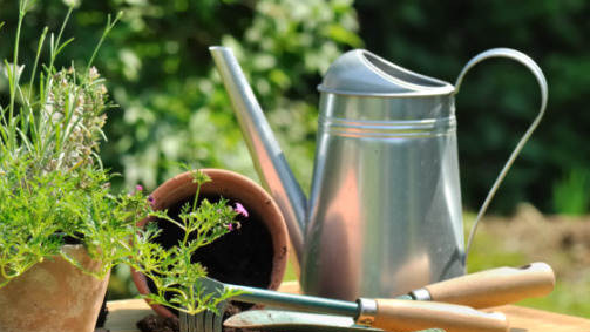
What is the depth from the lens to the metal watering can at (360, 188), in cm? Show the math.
Opposite edges: (224, 87), (547, 87)
Real span across the view ≈ 30.7 cm
Apparent span = 547 - 224 = 323 px
Focal length ≈ 3750 px
Distance = focal length × real span / apparent span = 3750 × 30.7 / 323 = 356.4 cm
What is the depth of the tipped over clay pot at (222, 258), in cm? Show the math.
Opposite edges: (131, 272), (285, 272)
Real span across the view ≈ 14.7 cm
Apparent span = 285 - 131 = 154 px
Distance = focal length × real span / apparent span = 3750 × 14.7 / 154 = 358.0 cm
